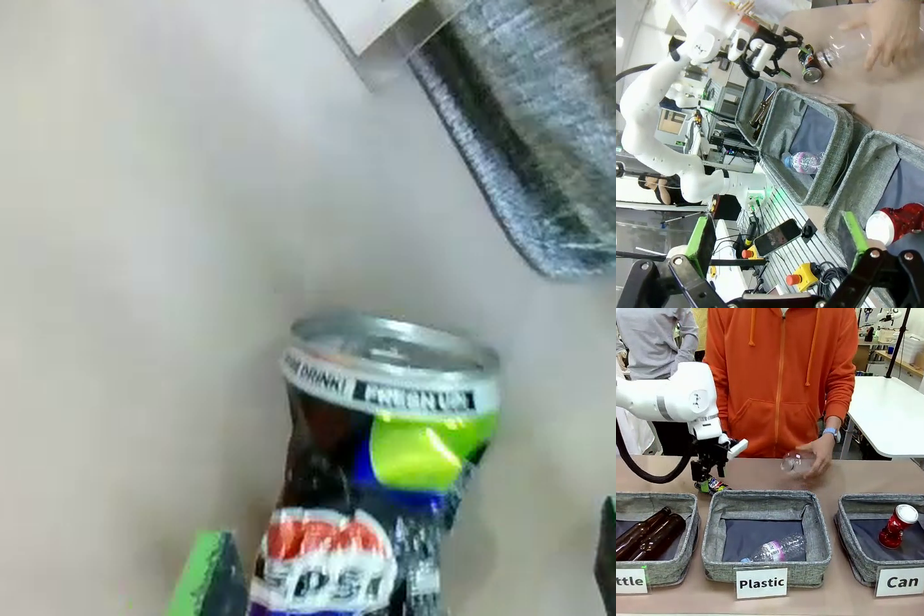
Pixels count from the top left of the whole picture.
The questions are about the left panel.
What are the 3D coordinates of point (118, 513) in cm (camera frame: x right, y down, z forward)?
(-6.2, 6.6, 19.9)

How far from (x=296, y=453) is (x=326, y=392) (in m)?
0.022

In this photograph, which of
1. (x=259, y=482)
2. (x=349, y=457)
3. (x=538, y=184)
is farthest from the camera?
(x=259, y=482)

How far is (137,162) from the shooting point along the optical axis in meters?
0.182

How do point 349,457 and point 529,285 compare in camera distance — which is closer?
point 349,457

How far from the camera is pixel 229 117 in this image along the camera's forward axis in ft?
0.591

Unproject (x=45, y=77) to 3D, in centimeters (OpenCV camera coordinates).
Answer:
(-7.9, -7.1, 17.9)

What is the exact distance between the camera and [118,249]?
0.186 meters

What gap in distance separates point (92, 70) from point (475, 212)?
0.120 metres

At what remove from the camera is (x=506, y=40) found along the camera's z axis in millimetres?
118

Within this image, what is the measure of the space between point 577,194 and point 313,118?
0.076m

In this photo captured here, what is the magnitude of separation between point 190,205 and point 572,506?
15.3 cm

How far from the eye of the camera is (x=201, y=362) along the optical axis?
0.625 feet

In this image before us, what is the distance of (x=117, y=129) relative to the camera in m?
0.181

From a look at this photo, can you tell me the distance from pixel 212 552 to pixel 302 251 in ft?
0.296

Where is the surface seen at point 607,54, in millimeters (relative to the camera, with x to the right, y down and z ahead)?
(49, -43, 94)

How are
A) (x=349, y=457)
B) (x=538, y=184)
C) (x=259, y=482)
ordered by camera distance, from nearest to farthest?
(x=349, y=457) → (x=538, y=184) → (x=259, y=482)

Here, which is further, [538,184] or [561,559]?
[561,559]

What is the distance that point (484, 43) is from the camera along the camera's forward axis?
125mm

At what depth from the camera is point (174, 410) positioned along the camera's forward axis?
193 mm

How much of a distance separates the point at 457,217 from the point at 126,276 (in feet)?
0.321

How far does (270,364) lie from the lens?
19.0cm

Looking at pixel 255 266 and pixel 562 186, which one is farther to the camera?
pixel 255 266
